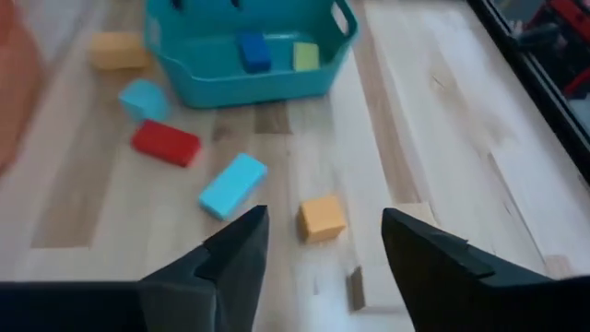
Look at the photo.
Splitting the picture with one vertical line so the red bar seen at (165, 143) and the green block seen at (306, 56) land on different sides, which side gets the red bar seen at (165, 143): right or left? -> Left.
Suppose the red bar seen at (165, 143) leans over sideways onto the green block seen at (306, 56). Which side of the red bar seen at (165, 143) should be propped, left or right, camera's view? -> Right.
If someone said the camera shows the light blue block seen at (233, 184) on the gripper's left, would you disagree or agree? -> Agree.
For an observer way out past the small orange cube seen at (322, 219) and the green block seen at (306, 56), facing the camera, which would be the background object, the green block seen at (306, 56) or the small orange cube seen at (322, 219)? -> The small orange cube.
Using column numbers that increase to the right, is the column of the light blue block seen at (233, 184) the smaller number compared with the small orange cube seen at (322, 219)? -> Yes.
If the green block seen at (306, 56) and the small orange cube seen at (322, 219) were lined up directly in front of the lens without changing how far each is from it, which would stay fully visible, the green block seen at (306, 56) or the small orange cube seen at (322, 219)? -> The small orange cube.
